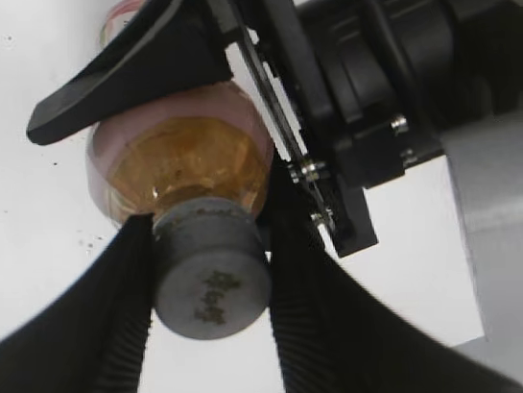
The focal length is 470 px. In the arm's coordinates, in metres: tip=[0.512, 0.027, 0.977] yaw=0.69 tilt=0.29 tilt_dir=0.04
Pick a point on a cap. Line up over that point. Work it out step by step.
Cap: at (211, 283)
Spot straight below the gripper: (213, 253)
Error right in the image ≈ -0.004 m
Error up in the image ≈ 0.009 m, after correcting for the viewing angle (in raw pixels, the point is below the landing spot)
Image right, in the arm's axes = (cos(yaw), sin(yaw)) = (cos(0.69), sin(0.69)) = (0.771, 0.637)
Image up, in the arm's axes = (-sin(yaw), cos(yaw)) = (-0.637, 0.771)
Move = error right × image right + error up × image up = -0.004 × (0.771, 0.637) + 0.009 × (-0.637, 0.771) = (-0.009, 0.004) m
New position = tip + move = (0.512, 0.027) + (-0.009, 0.004) = (0.503, 0.031) m
Distance to move = √((-0.009)² + 0.004²) = 0.010 m
Lined up before moving (within 0.02 m)? 0.010 < 0.02, so yes
